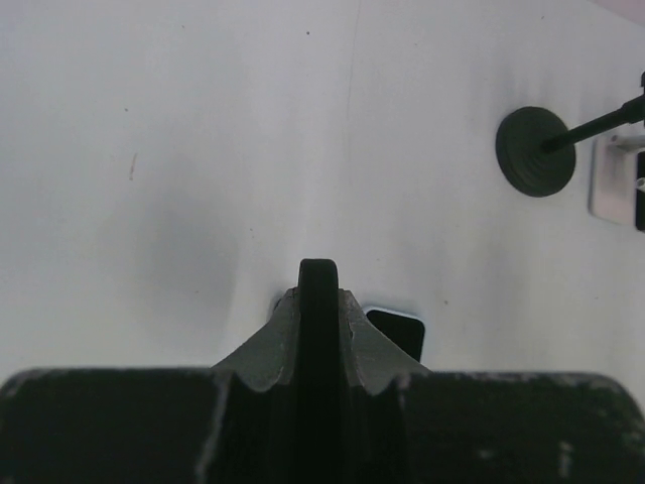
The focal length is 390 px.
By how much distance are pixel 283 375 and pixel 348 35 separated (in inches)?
17.23

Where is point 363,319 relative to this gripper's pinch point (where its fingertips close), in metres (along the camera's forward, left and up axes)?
(-0.037, -0.013, -0.003)

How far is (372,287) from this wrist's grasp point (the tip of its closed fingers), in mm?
261

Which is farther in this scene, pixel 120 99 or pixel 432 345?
pixel 432 345

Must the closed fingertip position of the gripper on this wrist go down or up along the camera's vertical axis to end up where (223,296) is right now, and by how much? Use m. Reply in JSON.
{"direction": "down", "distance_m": 0.029}

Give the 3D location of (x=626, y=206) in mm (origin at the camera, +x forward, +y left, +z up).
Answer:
(522, -403, 52)

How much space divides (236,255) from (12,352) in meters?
0.189

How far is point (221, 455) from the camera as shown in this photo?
1.72 inches

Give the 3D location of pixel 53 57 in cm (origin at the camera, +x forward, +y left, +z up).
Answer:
(33.9, 23.6, 16.3)

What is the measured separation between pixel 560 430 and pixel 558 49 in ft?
2.090

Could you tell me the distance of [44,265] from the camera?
1.048 feet

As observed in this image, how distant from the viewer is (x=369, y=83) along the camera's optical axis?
0.431 meters

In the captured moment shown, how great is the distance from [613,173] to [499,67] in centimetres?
21.2

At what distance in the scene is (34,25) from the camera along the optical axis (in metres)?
0.337

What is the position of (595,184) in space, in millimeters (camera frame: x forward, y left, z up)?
(508, -351, 80)

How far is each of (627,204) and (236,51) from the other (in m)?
0.530

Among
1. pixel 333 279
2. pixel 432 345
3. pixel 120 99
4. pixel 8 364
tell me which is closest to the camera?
pixel 333 279

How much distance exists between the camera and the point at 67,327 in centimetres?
31.9

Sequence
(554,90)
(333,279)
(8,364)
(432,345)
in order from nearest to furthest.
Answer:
(333,279)
(8,364)
(432,345)
(554,90)

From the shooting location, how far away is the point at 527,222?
0.475 m

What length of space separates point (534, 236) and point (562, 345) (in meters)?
0.135

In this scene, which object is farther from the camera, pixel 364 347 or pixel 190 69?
pixel 190 69

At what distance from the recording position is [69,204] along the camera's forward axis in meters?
0.330

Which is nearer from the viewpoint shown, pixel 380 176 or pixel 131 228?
pixel 131 228

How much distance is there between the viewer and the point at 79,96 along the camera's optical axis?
34.1 cm

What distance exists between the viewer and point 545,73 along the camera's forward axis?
512mm

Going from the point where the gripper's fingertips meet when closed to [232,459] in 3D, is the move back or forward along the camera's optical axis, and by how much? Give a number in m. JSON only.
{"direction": "back", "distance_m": 0.101}
